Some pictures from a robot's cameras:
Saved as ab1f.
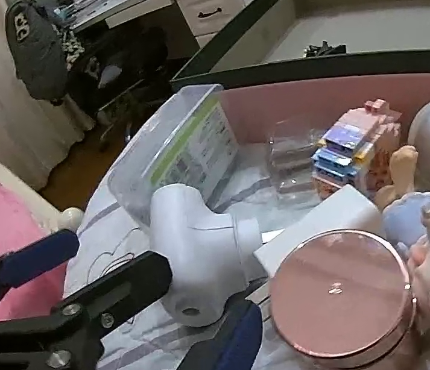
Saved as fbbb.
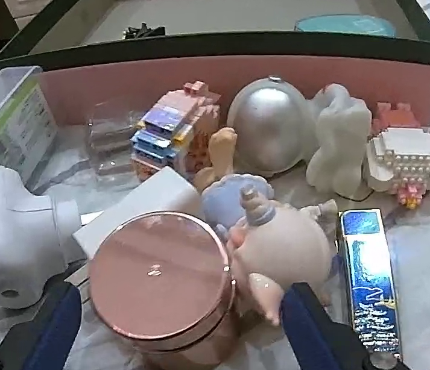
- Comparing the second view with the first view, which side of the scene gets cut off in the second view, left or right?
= left
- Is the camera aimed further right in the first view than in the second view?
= no
